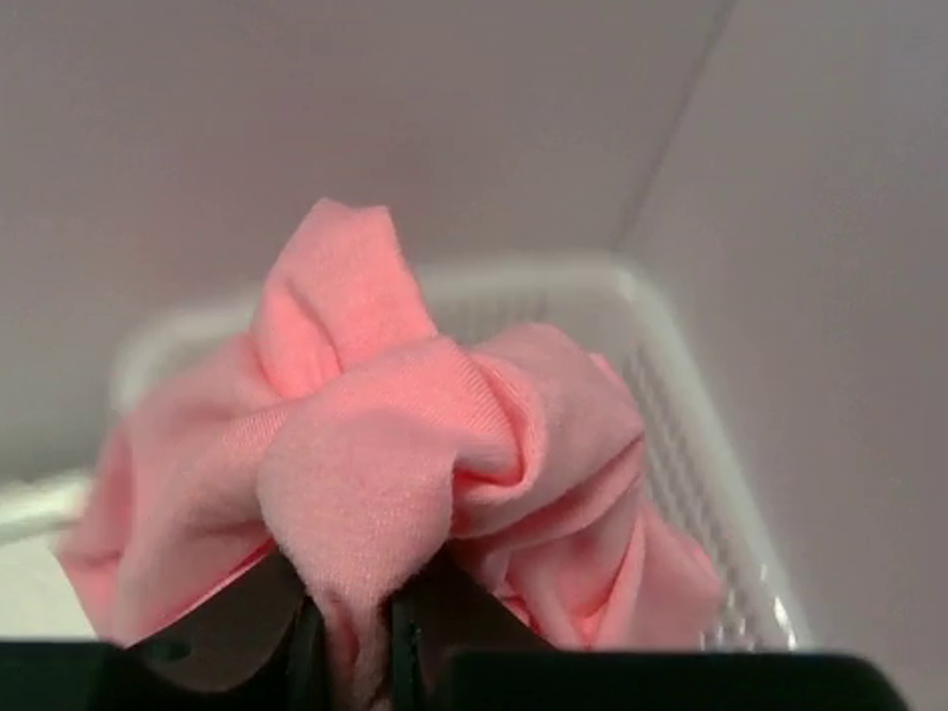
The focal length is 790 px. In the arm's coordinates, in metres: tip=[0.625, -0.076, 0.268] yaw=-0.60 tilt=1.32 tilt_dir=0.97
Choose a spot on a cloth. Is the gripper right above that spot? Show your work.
Cloth: pixel (350, 440)
Spot straight below the gripper: (373, 509)
Offset right in the image ≈ -0.003 m
Offset up in the image ≈ -0.007 m, ignoring height (the point only appears above the landing spot because of the viewpoint)
Image right, in the arm's axes = (cos(yaw), sin(yaw)) = (cos(-0.60), sin(-0.60)) = (0.825, -0.565)
Image up, in the arm's axes = (-sin(yaw), cos(yaw)) = (0.565, 0.825)
Move = offset right × image right + offset up × image up = -0.003 × (0.825, -0.565) + (-0.007) × (0.565, 0.825) = (-0.006, -0.004) m
Target = tip + move = (0.625, -0.076) + (-0.006, -0.004) = (0.619, -0.080) m
Length of the move = √((-0.006)² + (-0.004)²) = 0.007 m
Lined up (within 0.02 m)? 0.007 < 0.02, so yes
